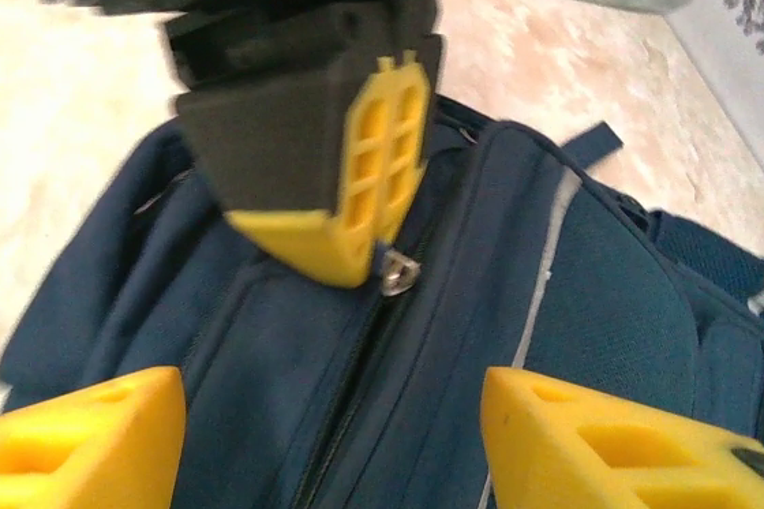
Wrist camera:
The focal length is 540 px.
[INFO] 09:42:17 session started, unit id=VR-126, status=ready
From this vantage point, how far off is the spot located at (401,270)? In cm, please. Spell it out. Sixteen centimetres.
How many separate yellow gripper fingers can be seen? Three yellow fingers
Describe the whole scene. A dark blue fabric item that looks like a backpack lies on a pale, mottled surface, with a zip and a light grey strip running along it. Black and yellow gripper parts reach in from the top, and more yellow parts show at the lower left and lower right. A small metal piece is at the tip of the upper part, just above the fabric.
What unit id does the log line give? The unit id in the log line is VR-126.
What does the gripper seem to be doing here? It seems to be working a zip on a dark blue fabric bag.
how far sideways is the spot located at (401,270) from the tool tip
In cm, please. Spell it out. Right by two centimetres.
